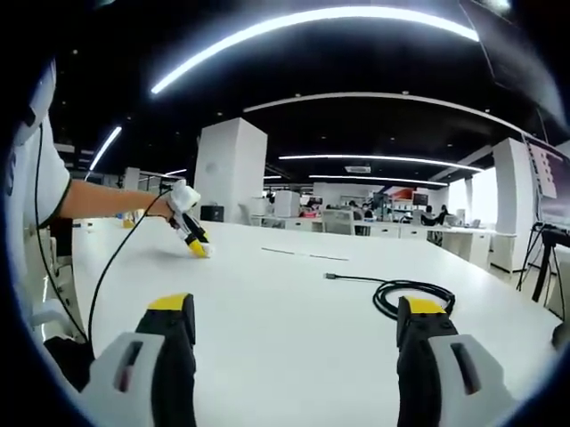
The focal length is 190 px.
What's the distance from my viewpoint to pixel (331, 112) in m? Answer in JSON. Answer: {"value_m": 3.04}
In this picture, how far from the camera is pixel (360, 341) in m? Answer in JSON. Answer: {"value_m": 0.17}
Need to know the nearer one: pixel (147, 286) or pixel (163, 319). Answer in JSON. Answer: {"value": "pixel (163, 319)"}
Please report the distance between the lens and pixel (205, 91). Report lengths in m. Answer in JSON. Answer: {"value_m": 2.29}
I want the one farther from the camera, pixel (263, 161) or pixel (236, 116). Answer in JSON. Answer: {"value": "pixel (263, 161)"}
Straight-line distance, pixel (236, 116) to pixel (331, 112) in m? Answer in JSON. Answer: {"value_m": 1.85}
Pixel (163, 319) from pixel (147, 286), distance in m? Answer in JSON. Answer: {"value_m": 0.26}
